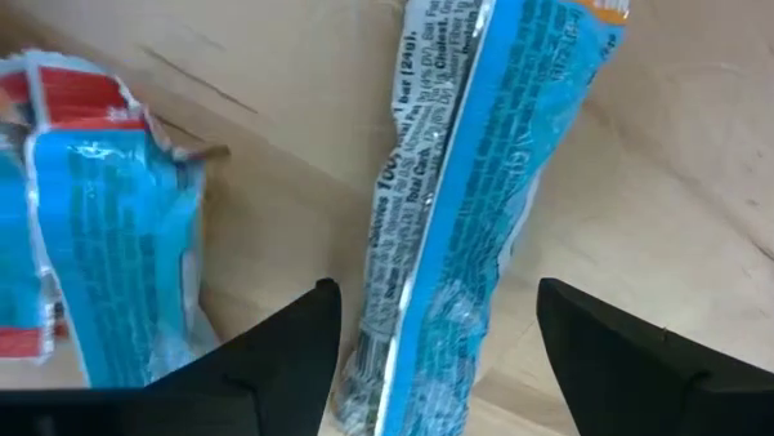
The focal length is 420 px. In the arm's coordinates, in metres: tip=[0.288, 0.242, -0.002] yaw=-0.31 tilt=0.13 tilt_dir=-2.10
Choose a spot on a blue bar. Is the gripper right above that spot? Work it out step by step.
Blue bar: at (459, 221)
Spot straight below the gripper: (449, 301)
Offset right in the image ≈ -0.001 m
Offset up in the image ≈ 0.031 m
Image right, in the arm's axes = (cos(yaw), sin(yaw)) = (cos(-0.31), sin(-0.31)) = (0.952, -0.305)
Image up, in the arm's axes = (-sin(yaw), cos(yaw)) = (0.305, 0.952)
Move = offset right * image right + offset up * image up = -0.001 * (0.952, -0.305) + 0.031 * (0.305, 0.952) = (0.009, 0.030) m
New position = tip + move = (0.288, 0.242) + (0.009, 0.030) = (0.297, 0.272) m
Distance to move = sqrt(0.009^2 + 0.030^2) = 0.031 m
Lined up (within 0.02 m)? 0.031 >= 0.02, so no
